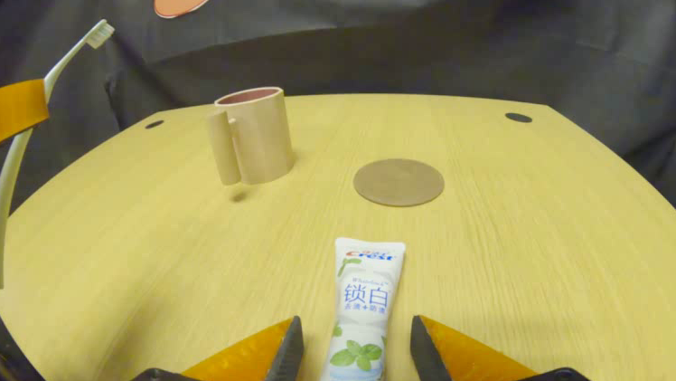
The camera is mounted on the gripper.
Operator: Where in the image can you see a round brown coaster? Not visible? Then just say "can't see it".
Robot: (x=399, y=182)
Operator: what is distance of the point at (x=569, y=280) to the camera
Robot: Around 15.2 centimeters.
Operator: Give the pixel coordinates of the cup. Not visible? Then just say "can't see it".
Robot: (x=256, y=134)
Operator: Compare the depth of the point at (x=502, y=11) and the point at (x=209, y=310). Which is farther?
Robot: The point at (x=502, y=11).
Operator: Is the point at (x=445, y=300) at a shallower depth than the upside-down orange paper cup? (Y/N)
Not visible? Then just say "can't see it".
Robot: can't see it
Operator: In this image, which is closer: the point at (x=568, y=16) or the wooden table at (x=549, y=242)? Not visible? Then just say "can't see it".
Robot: The wooden table at (x=549, y=242).
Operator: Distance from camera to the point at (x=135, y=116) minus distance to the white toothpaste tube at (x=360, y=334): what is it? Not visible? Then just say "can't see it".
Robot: Around 69.9 centimeters.
